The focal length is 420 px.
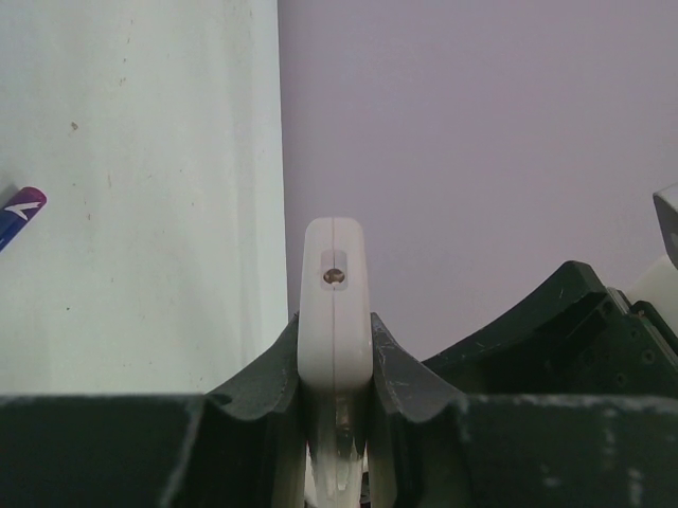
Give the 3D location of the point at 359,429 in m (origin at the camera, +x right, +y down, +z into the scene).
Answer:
(0.004, 0.044, 0.106)

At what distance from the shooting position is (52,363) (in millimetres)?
190

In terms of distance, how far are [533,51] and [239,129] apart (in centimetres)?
56.9

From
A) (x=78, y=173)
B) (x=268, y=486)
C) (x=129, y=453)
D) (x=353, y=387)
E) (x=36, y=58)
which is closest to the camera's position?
(x=129, y=453)

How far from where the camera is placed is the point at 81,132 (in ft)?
0.685

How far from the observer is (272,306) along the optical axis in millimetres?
631

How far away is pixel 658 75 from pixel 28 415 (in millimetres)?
943

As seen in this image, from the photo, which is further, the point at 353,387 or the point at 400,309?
the point at 400,309

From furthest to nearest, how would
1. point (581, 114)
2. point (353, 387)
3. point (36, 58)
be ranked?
point (581, 114), point (36, 58), point (353, 387)

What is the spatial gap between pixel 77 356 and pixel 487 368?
20.2 centimetres

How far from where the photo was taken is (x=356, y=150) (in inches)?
30.80

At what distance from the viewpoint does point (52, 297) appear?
19.0cm

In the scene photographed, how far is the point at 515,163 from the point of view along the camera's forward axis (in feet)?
2.463

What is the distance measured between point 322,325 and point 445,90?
29.70 inches

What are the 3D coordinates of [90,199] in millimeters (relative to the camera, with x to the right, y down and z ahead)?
(-133, -30, 216)

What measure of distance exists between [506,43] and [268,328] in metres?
0.643

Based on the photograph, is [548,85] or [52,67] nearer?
[52,67]

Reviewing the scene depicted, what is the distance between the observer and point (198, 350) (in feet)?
1.167

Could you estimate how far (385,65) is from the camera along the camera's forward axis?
760mm

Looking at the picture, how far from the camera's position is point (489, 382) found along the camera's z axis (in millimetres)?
200

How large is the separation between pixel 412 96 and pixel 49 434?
80.7 centimetres

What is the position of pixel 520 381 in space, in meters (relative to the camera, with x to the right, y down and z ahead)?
(0.087, 0.061, 0.200)

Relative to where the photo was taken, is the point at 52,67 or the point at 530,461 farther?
the point at 52,67
